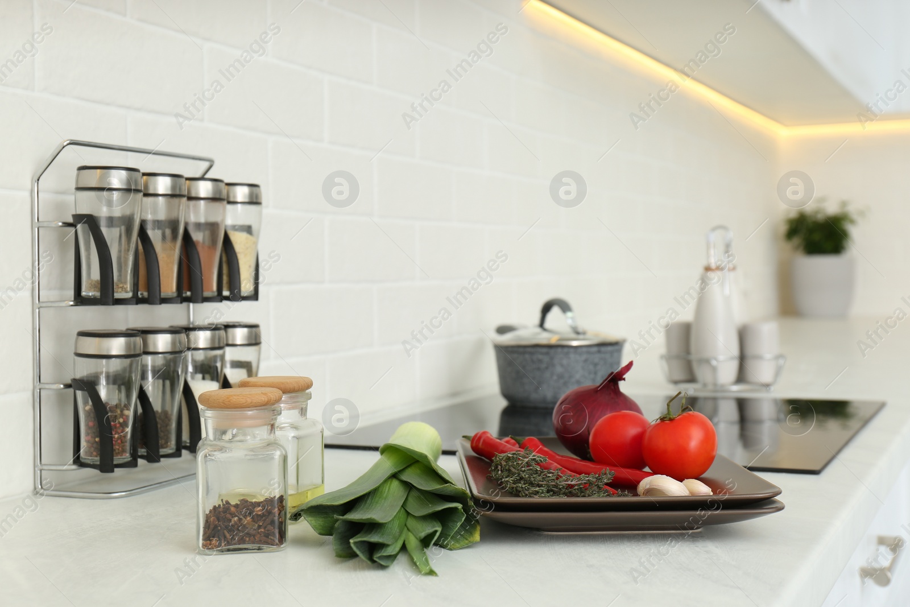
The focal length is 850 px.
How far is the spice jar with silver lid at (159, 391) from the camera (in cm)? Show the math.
Edge pixels: (150, 327), (179, 456)
Real span: about 13.3 cm
Span in the image = sqrt((179 - 150)^2 + (456 - 327)^2) = 132 px
Distance = focal length * real span / span in the image = 850 * 13.3 / 132 = 85.6 cm
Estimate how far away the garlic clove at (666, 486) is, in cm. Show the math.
Edge pixels: (637, 489), (688, 489)
Real span: about 4.1 cm
Span in the image = 688 - 637 = 51 px
Distance = focal length * real span / span in the image = 850 * 4.1 / 51 = 68.3 cm
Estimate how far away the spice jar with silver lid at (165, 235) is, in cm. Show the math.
Edge pixels: (168, 173), (162, 298)
Real span: about 12.8 cm
Span in the image = sqrt((168 - 162)^2 + (298 - 173)^2) = 125 px
Distance = focal length * real span / span in the image = 850 * 12.8 / 125 = 87.0 cm
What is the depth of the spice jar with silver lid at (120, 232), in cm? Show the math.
Edge pixels: (116, 166), (116, 298)
Real span: about 12.8 cm
Span in the image = 298 - 166 = 132 px
Distance = focal length * real span / span in the image = 850 * 12.8 / 132 = 82.4 cm
